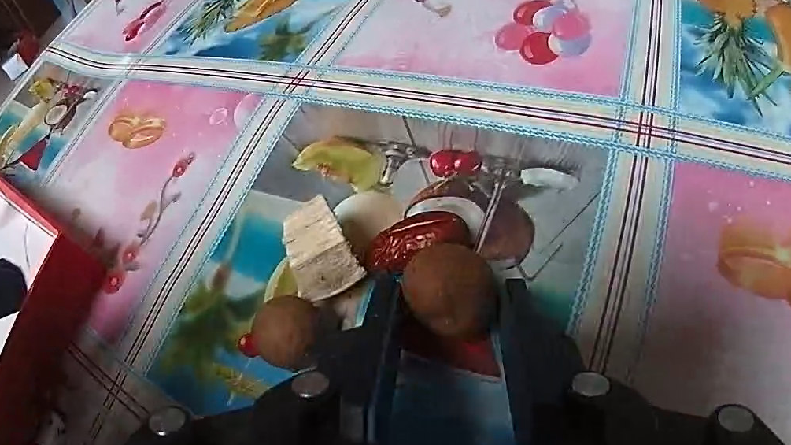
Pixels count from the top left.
Question: Is the strip of image to the left of the red tray located at column 79, row 257 wider than the strip to its right?
[a] yes
[b] no
Answer: b

Question: Were the photo reflected across its vertical midline, where would the red tray located at column 79, row 257 end up, left or right?
[a] left
[b] right
Answer: b

